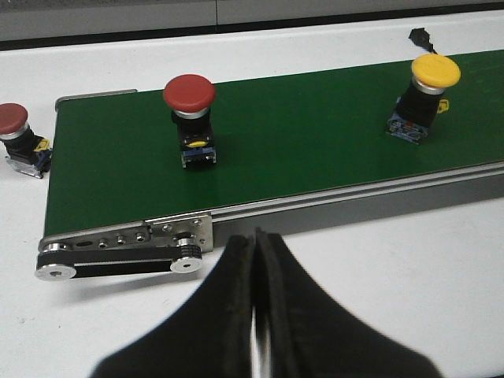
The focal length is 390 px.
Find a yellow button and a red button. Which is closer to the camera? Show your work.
Yellow button: pixel (435, 70), depth ≈ 31.6 cm
Red button: pixel (190, 94), depth ≈ 28.0 cm
Compare the depths: 28.0 < 31.6
Closer to the camera: red button
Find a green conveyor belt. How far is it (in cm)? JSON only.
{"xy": [305, 133], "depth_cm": 36.5}
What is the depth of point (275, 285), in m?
0.087
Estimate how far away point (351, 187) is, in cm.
33.1
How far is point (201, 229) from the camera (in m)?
0.325
